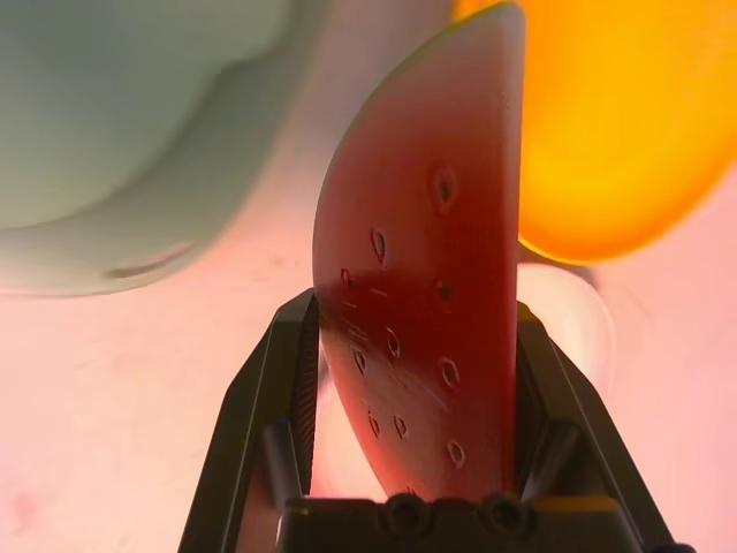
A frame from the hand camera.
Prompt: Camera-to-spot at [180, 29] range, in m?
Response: 0.139

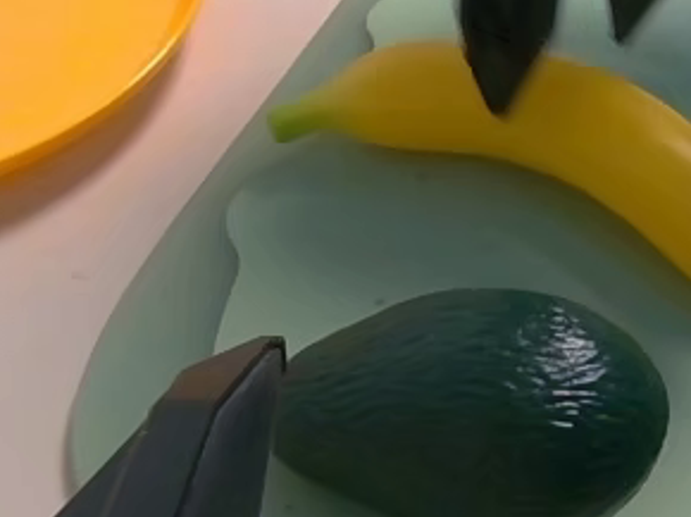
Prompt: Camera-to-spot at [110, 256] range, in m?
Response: 0.289

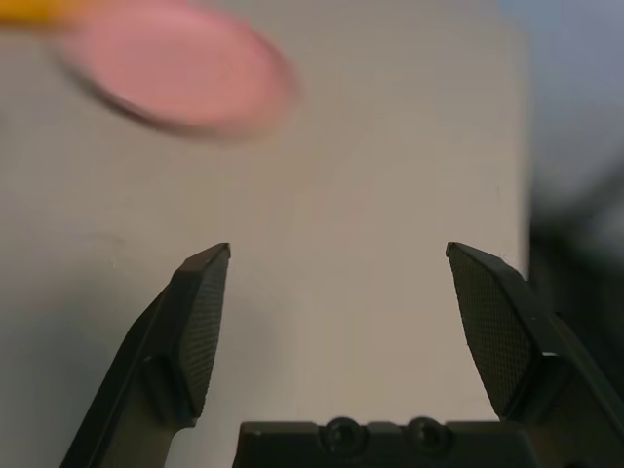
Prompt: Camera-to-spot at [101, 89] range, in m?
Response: 0.301

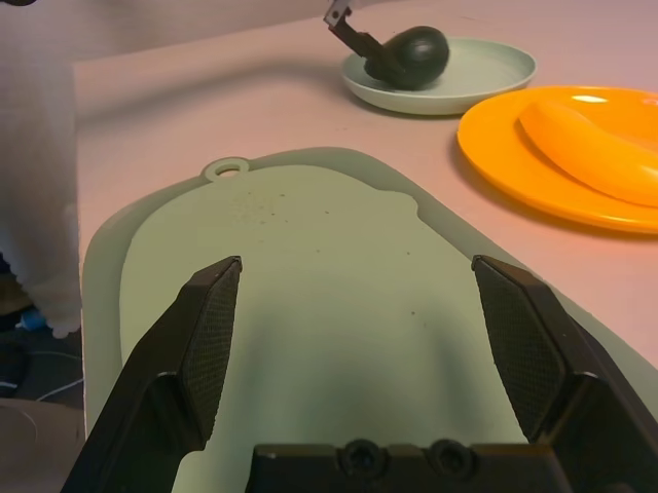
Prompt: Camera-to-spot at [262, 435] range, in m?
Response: 0.154

